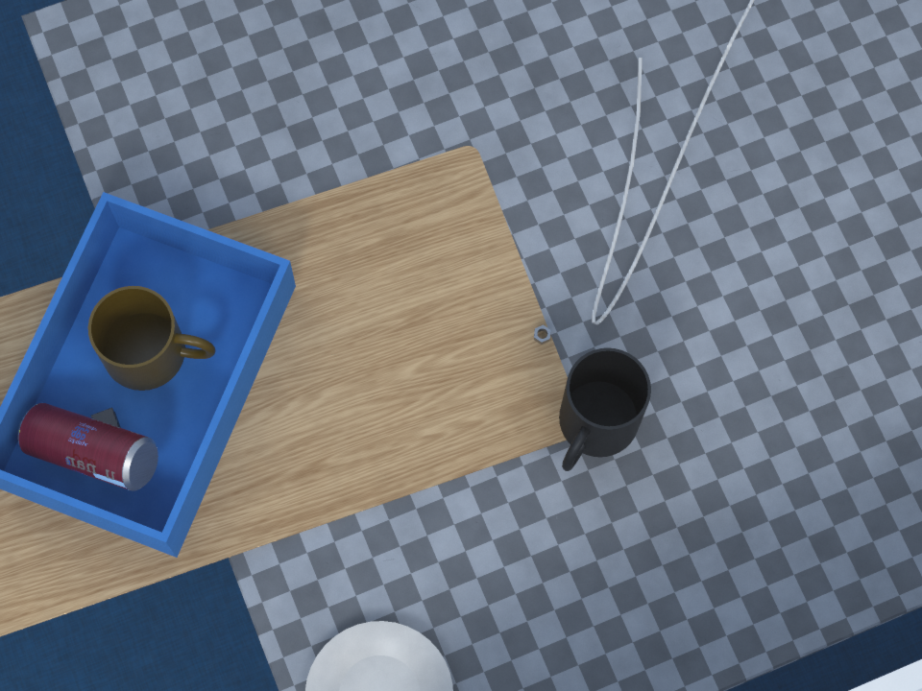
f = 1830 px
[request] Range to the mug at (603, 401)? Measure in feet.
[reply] 6 feet.
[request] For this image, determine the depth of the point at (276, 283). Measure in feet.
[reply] 6 feet, roughly.
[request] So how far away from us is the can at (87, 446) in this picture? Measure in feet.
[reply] It's 6 feet away.
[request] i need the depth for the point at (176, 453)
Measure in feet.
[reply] Around 6 feet.
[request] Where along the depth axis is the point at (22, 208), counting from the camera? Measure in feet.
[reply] The depth is 9 feet.
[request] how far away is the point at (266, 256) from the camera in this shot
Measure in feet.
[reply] I'd say 6 feet.
